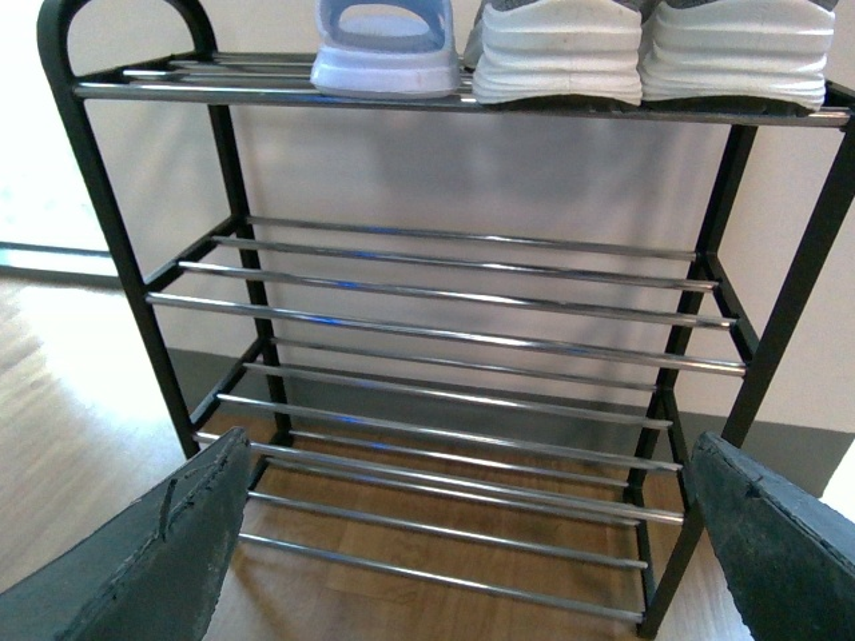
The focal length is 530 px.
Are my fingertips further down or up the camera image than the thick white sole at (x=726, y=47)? In the camera image, the fingertips appear further down.
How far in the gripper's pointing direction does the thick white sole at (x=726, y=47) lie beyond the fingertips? Something like 0.219m.
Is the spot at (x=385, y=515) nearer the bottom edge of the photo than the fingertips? Yes.
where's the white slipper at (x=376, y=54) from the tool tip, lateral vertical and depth The move is 0.040m left, 0.053m up and 0.274m forward.
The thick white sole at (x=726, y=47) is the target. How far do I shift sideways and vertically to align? Move 0.138m right and 0.059m up to align with the thick white sole at (x=726, y=47).
